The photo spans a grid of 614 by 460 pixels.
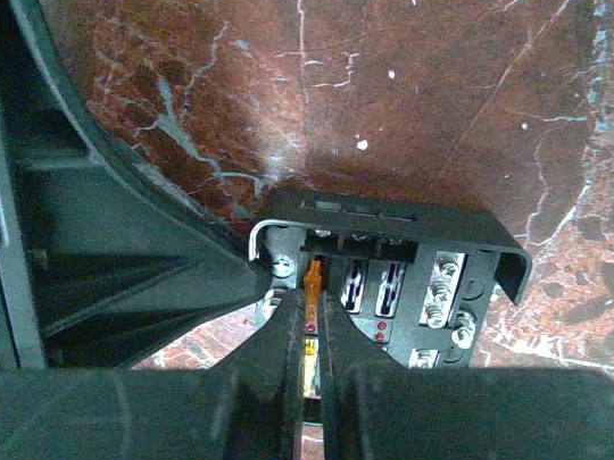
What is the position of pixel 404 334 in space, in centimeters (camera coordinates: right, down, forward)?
(3.4, 3.7, 15.6)

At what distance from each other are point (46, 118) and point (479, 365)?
7.15 inches

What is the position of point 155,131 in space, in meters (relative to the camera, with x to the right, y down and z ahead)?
(-0.054, -0.035, 0.160)

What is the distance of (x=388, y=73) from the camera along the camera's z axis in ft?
0.478

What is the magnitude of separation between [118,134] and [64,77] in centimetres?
8.4

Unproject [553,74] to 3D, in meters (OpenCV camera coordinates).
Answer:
(0.079, -0.050, 0.142)

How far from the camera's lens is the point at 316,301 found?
129mm

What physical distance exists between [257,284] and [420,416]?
0.125 meters

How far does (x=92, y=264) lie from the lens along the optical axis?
0.375 feet

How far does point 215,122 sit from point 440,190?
0.273 ft

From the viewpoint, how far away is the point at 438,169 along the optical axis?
158mm

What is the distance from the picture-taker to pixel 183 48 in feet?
0.485

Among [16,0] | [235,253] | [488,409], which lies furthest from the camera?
[235,253]

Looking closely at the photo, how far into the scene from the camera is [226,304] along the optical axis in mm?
148

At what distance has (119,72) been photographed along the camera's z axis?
0.500ft

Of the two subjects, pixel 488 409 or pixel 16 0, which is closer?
pixel 488 409

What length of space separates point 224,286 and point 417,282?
2.49 inches

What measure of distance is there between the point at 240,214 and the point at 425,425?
5.73 inches

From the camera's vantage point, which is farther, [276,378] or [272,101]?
[272,101]

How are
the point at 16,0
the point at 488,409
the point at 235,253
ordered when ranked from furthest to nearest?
the point at 235,253, the point at 16,0, the point at 488,409

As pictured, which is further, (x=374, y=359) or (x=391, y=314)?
(x=391, y=314)

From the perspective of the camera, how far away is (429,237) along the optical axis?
136 millimetres

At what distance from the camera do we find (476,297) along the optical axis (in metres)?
0.152
